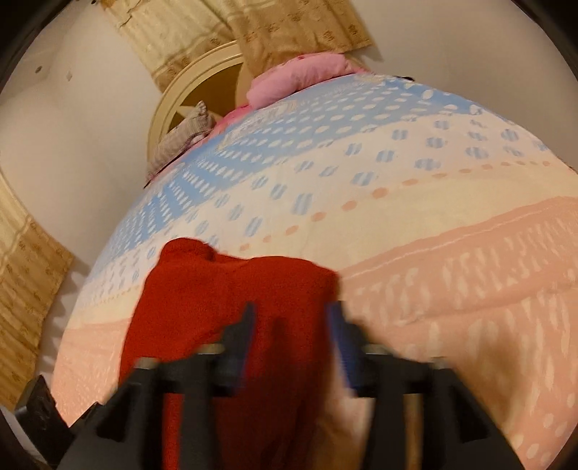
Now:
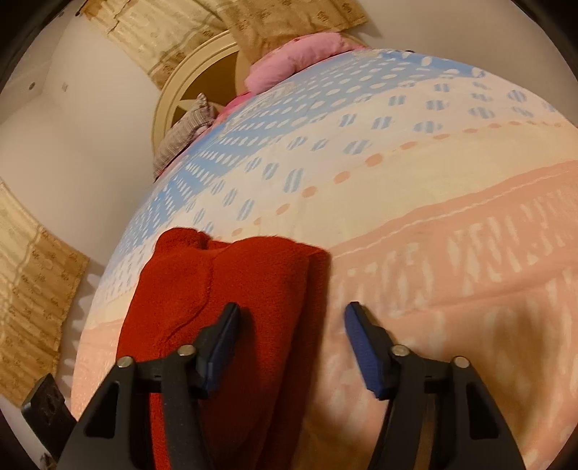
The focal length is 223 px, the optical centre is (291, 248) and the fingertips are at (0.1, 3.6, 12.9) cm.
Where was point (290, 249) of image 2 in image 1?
[311, 270]
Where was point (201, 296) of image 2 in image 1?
[218, 306]
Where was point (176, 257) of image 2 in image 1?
[187, 267]
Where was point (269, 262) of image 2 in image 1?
[291, 281]
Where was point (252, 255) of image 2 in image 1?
[273, 273]
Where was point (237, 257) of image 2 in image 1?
[257, 274]
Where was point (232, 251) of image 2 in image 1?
[250, 267]
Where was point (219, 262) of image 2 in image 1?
[236, 276]
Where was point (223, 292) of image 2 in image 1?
[242, 305]
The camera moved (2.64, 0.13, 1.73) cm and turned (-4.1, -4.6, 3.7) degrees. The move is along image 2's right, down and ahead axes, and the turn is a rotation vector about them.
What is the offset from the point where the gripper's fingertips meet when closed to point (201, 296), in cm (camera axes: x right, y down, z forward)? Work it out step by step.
In image 1: (218, 306)
Lens distortion: too large to triangulate
Estimated depth ≈ 13.9 cm
Right of the camera ≈ -6.1 cm
Down from the camera ≈ 3.2 cm
Offset = (right, down, depth) - fingertips = (-6.1, 3.2, 13.9) - (0.1, 3.6, 12.9) = (-6.2, -0.4, 1.0) cm
Is that point where the fingertips would close? no
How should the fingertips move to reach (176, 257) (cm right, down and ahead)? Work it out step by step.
In image 1: (187, 267)
Lens distortion: too large to triangulate
Estimated depth ≈ 18.6 cm
Right of the camera ≈ -10.7 cm
Down from the camera ≈ 0.8 cm
Offset = (right, down, depth) - fingertips = (-10.7, 0.8, 18.6) - (0.1, 3.6, 12.9) = (-10.8, -2.8, 5.7) cm
Is that point where the fingertips would close? no
